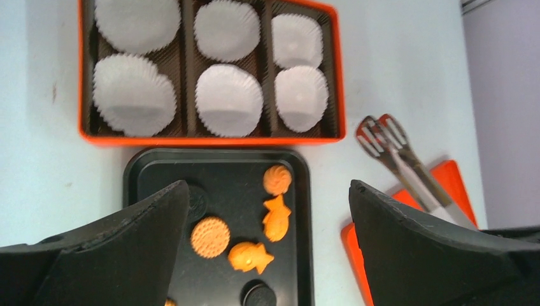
Q1. Before I pick it up, is the orange cookie at (211, 234) wider than 8 centimeters? True or false?
A1. false

Q2. Let me know the depth of the black tray at (223, 171). I need it in cm. No need to be exact.
A2. 37

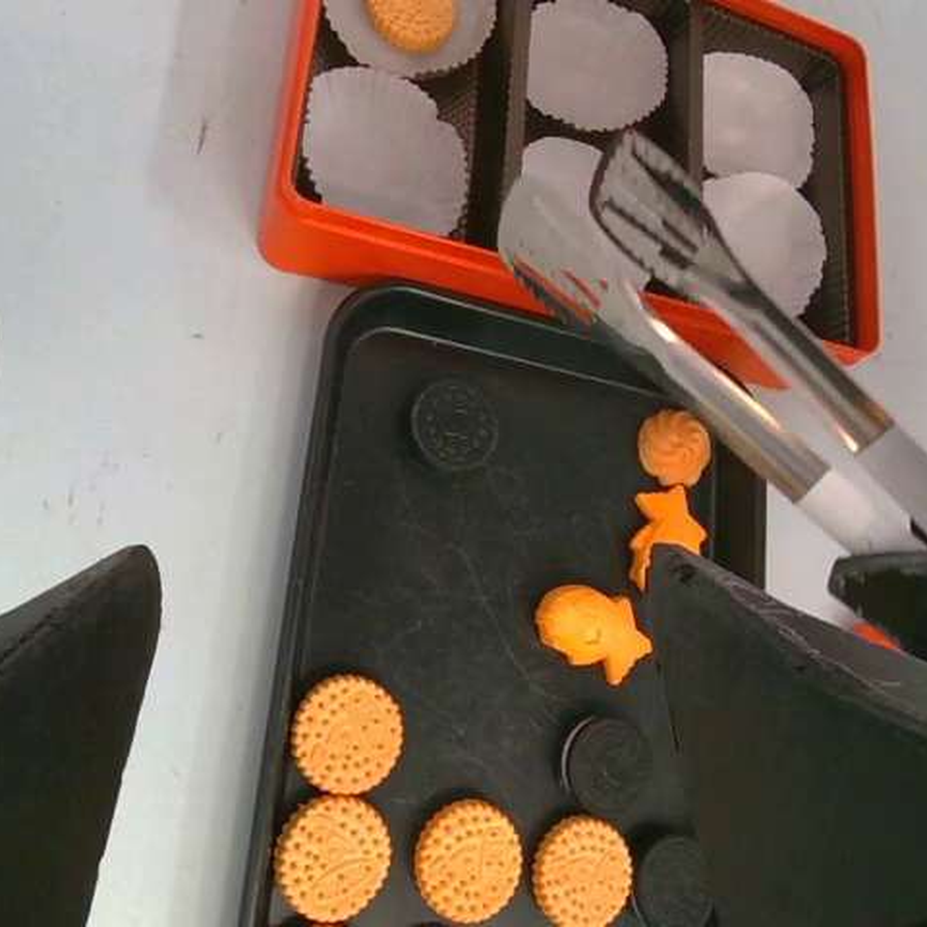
Q3. Before I pick it up, is the dark cookie at (454, 416) wider than 8 centimeters? True or false?
A3. false

Q4. Let me know the depth of the black tray at (431, 555). I need it in cm. No need to be exact.
A4. 39

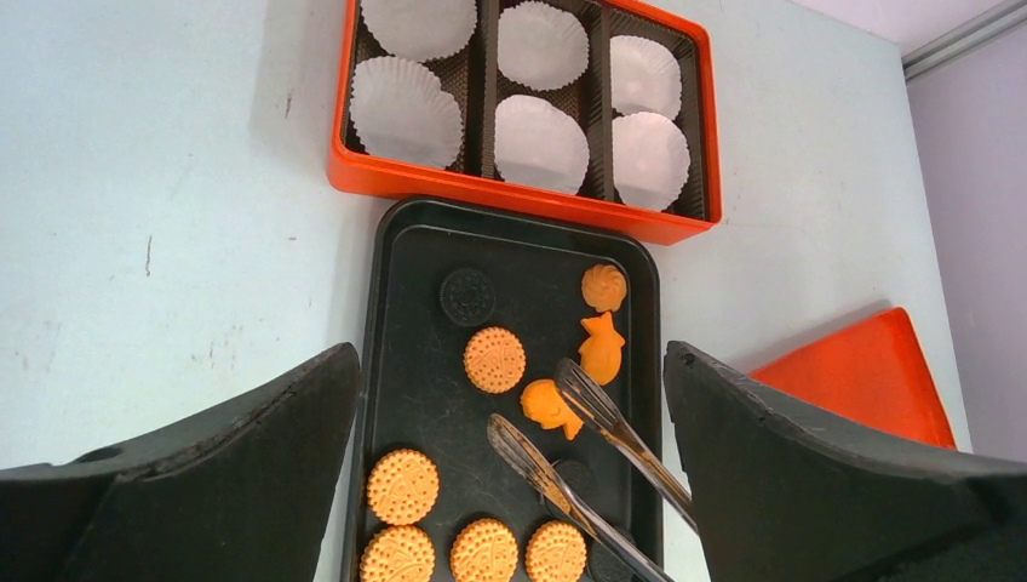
Q5. Let me know the depth of the orange box at (365, 175). I need it in cm. No need to be exact.
A5. 35

